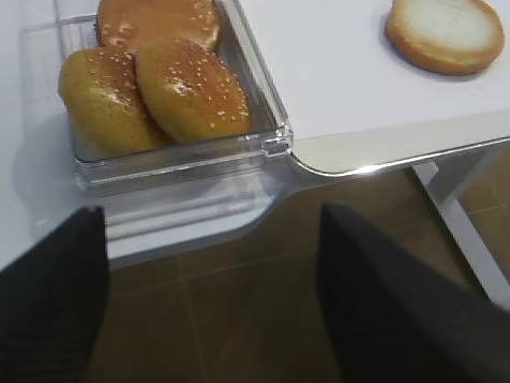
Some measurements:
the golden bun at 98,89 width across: 4.2 cm
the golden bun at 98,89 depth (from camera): 29.9 cm
